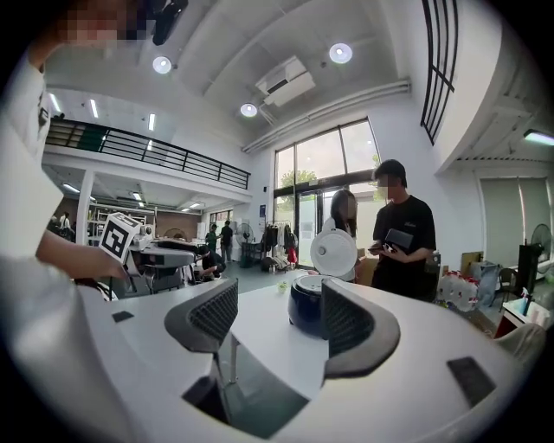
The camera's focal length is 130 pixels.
Estimate depth: the cooker at (305, 312). Report lengths in feet. Just the number.
1.5
I'm trying to tell which is farther from the camera, pixel (344, 127) or pixel (230, 140).
pixel (230, 140)
Which of these is closer to the viewer: pixel (367, 129) or pixel (316, 125)?
pixel (367, 129)
How far away does pixel (363, 188) sit from the point where this was shot? Report lengths in feet. Just the number.
9.6
Can you tell how far pixel (236, 178) is from the camera? Report lengths in feet. Just the number.
16.5
